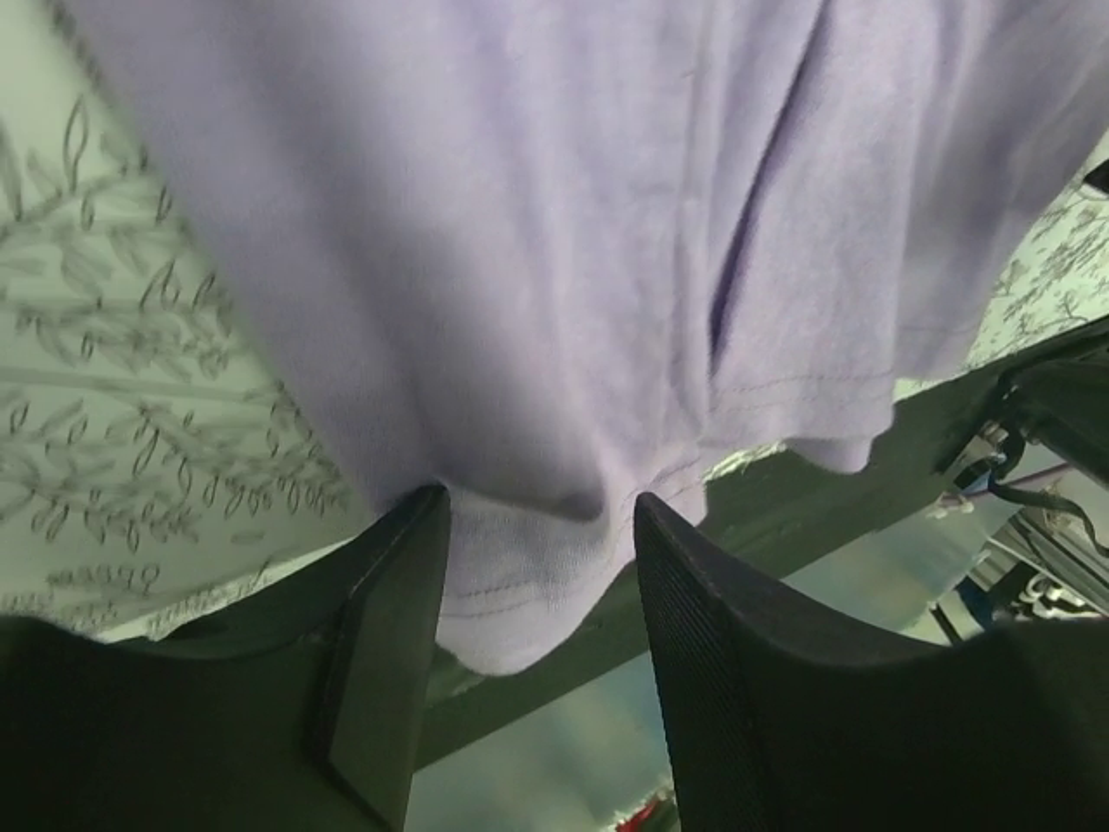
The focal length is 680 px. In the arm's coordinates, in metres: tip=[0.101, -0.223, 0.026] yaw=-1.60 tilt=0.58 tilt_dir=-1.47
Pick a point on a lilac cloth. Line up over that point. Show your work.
Lilac cloth: at (564, 252)
Spot straight below the gripper: (534, 504)
Offset right in the picture ≈ 0.011 m
Offset up in the picture ≈ 0.056 m
Picture right, in the arm's axes = (cos(yaw), sin(yaw)) = (cos(-1.60), sin(-1.60)) = (-0.029, -1.000)
Picture up, in the arm's axes = (-sin(yaw), cos(yaw)) = (1.000, -0.029)
Move = offset right · picture right + offset up · picture up = 0.011 · (-0.029, -1.000) + 0.056 · (1.000, -0.029) = (0.056, -0.013) m
Target = tip + move = (0.101, -0.223) + (0.056, -0.013) = (0.157, -0.236) m
Length of the move = √(0.056² + (-0.013)²) = 0.057 m
Already lined up (within 0.02 m)? 0.057 ≥ 0.02, so no
